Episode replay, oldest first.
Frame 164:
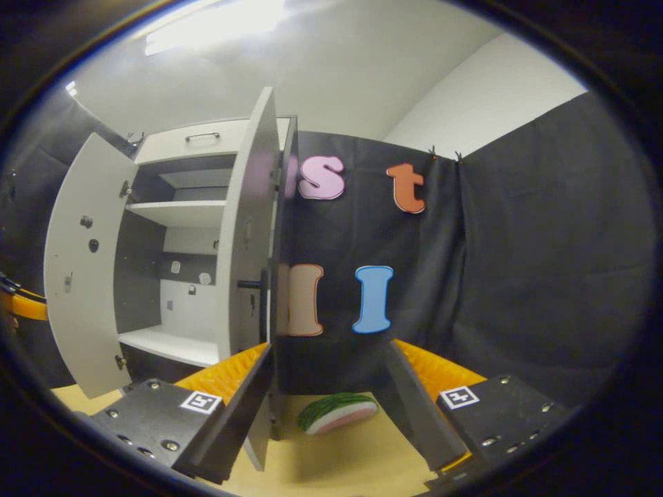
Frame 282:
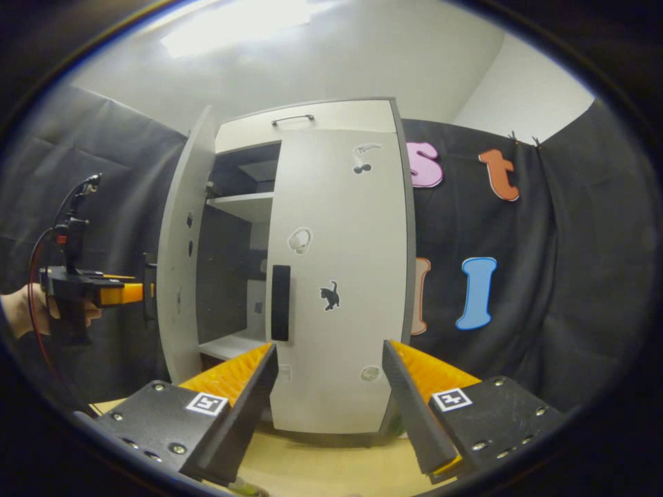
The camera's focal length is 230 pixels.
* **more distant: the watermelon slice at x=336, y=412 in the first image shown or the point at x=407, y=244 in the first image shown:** the point at x=407, y=244 in the first image shown
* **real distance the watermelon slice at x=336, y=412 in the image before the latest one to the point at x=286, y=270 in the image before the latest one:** 57.5 centimetres
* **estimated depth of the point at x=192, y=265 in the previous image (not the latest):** 75.1 centimetres
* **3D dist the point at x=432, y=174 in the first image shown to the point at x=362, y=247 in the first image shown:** 63.2 centimetres
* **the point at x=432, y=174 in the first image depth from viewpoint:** 106.3 centimetres
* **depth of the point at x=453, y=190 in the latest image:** 78.8 centimetres
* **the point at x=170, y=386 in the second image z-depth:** 6.2 centimetres
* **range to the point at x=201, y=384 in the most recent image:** 7.8 centimetres
